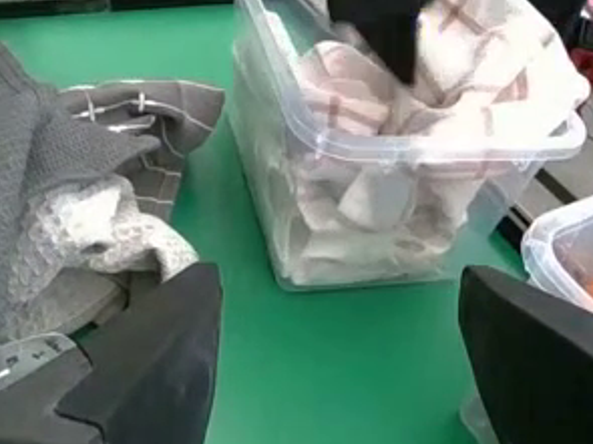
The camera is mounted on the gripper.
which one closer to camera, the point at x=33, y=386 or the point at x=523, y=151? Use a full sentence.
Weighing the point at x=33, y=386 against the point at x=523, y=151 for camera distance, the nearer is the point at x=33, y=386.
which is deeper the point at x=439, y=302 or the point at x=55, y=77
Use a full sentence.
Of the point at x=439, y=302 and the point at x=55, y=77, the one sitting further away is the point at x=55, y=77.
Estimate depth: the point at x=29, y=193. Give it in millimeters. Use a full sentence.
In this image, the depth of the point at x=29, y=193 is roughly 283 millimetres.
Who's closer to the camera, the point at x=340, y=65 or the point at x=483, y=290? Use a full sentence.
Weighing the point at x=340, y=65 against the point at x=483, y=290 for camera distance, the nearer is the point at x=483, y=290.
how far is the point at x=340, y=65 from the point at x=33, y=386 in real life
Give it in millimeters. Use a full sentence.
The real-world distance between the point at x=33, y=386 and the point at x=340, y=65 is approximately 356 millimetres.
